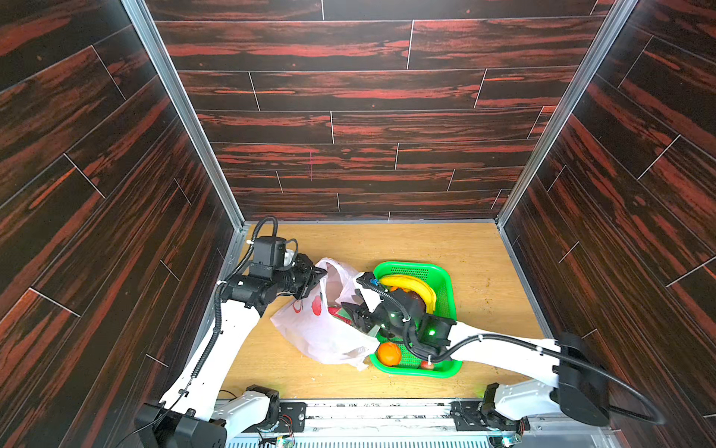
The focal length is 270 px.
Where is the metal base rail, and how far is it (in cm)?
(335, 423), 75.4 cm
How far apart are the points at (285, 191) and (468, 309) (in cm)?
83.0
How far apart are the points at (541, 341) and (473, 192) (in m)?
0.79
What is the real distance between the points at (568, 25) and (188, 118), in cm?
110.0
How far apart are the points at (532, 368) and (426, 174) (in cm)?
76.9
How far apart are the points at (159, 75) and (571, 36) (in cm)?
112.4
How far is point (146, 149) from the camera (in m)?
0.72
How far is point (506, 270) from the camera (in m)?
1.09
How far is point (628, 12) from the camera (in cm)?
67.1
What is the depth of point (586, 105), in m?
0.82
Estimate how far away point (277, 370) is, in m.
0.85
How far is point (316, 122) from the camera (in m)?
0.89
